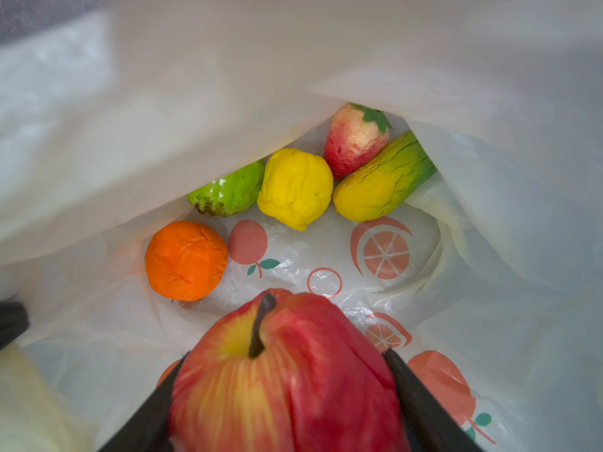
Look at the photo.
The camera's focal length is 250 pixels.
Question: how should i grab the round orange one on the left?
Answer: gently around its sides, avoiding the plastic

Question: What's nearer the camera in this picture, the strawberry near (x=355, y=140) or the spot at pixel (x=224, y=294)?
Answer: The strawberry near (x=355, y=140).

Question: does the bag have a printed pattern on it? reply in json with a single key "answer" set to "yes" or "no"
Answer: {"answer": "yes"}

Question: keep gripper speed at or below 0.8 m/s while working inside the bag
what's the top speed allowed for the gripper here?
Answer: 0.8 m/s

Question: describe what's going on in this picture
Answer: the camera is looking down into a whitish plastic bag printed with fruit pictures. several small colorful fruit-like items sit at the bottom, including orange, green, yellow and red ones. a big red and yellow apple-like fruit is close to the camera, between dark gripper fingers.

